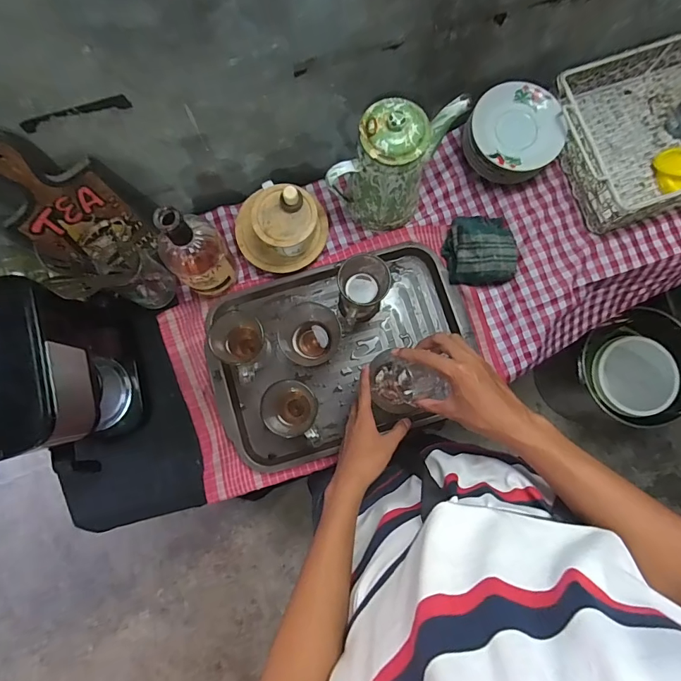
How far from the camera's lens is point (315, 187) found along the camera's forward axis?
30.05 inches

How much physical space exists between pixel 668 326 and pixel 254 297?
115.0 cm

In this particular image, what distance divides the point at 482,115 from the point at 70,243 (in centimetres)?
66.4

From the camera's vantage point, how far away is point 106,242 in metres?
0.644

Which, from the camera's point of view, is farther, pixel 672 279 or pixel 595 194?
pixel 672 279

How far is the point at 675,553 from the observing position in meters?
0.337

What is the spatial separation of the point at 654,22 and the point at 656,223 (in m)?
0.306

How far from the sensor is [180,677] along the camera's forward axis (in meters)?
1.281

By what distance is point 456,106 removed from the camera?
58.0 cm

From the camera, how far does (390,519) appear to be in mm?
442

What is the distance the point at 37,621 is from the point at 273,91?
1.711 meters

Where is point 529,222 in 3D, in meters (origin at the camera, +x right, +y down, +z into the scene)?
(0.324, -0.202, 0.708)

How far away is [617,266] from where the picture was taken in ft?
2.290

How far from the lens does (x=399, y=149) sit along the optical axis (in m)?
0.557

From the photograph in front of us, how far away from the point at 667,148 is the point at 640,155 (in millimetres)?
41

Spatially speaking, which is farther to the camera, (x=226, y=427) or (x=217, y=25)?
(x=226, y=427)

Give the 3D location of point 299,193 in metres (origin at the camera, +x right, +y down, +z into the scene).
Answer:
(-0.061, -0.222, 0.625)

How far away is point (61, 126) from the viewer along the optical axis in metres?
0.507

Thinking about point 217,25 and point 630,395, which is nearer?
point 217,25

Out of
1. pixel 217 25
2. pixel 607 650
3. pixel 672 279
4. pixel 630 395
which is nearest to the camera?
pixel 607 650

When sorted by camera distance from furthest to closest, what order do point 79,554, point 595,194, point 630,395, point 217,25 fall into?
1. point 79,554
2. point 630,395
3. point 595,194
4. point 217,25

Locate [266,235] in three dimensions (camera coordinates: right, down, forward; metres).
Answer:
(-0.113, -0.161, 0.631)

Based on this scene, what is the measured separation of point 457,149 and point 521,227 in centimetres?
17.9
